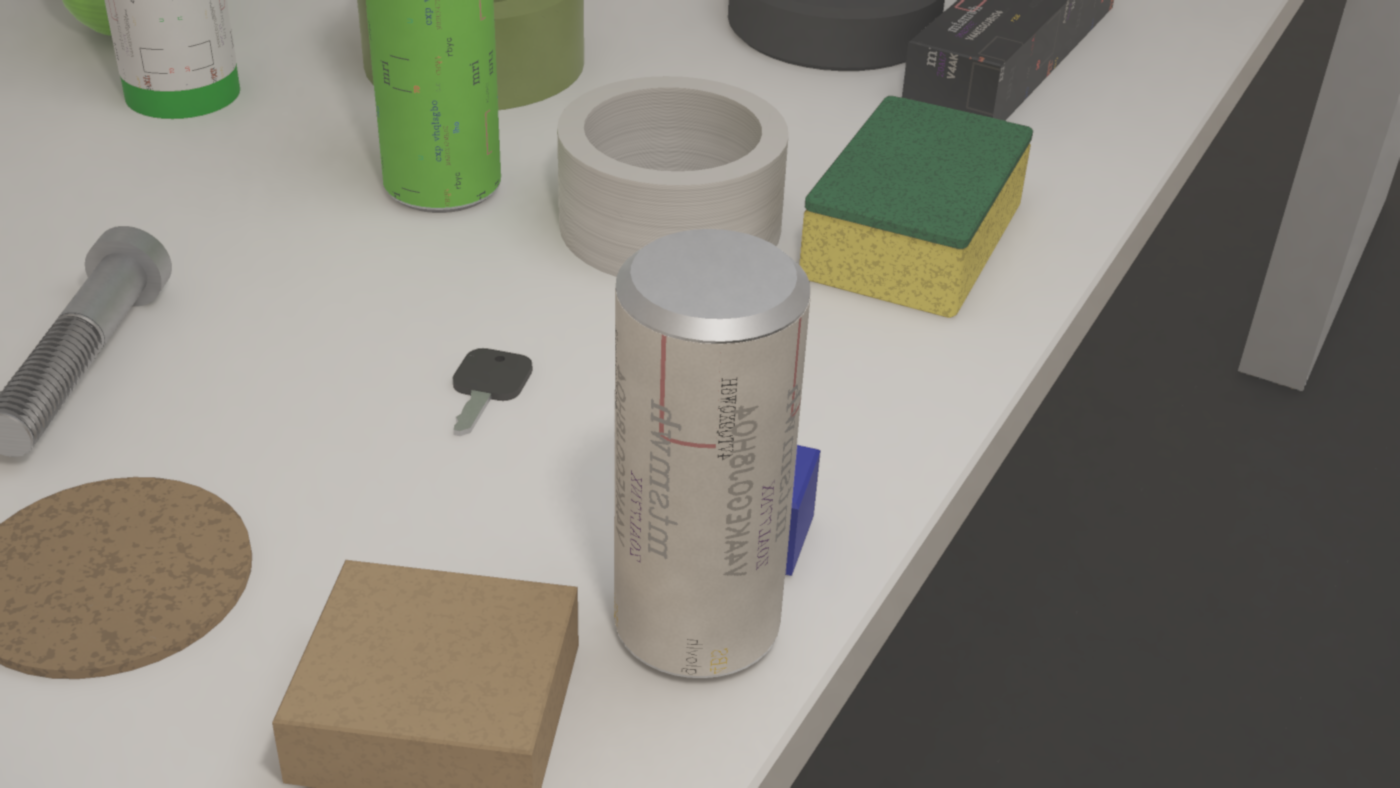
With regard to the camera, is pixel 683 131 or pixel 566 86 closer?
pixel 683 131

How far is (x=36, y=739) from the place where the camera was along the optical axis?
46.6cm

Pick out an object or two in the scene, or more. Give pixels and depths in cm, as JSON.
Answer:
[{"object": "sponge", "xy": [915, 205], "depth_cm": 65.2}, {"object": "coaster", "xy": [117, 576], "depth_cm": 51.6}]

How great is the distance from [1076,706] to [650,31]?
1.11m

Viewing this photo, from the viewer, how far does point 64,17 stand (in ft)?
2.82

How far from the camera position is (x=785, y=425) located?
1.456ft

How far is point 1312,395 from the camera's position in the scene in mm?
2210

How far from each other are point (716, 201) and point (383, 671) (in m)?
0.27

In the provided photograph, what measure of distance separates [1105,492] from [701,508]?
5.458 feet

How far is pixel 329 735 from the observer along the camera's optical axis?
17.34 inches

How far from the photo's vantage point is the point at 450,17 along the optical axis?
65.4cm

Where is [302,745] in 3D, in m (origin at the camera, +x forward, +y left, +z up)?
(0.445, 0.110, -0.098)

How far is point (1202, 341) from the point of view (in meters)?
2.31

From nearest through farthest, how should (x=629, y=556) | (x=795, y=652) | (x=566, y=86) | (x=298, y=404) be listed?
1. (x=629, y=556)
2. (x=795, y=652)
3. (x=298, y=404)
4. (x=566, y=86)

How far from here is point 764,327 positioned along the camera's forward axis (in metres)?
0.42

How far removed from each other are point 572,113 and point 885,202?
0.14 metres

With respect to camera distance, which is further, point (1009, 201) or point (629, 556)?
point (1009, 201)

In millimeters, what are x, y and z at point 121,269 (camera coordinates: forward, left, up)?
(622, 225, 48)
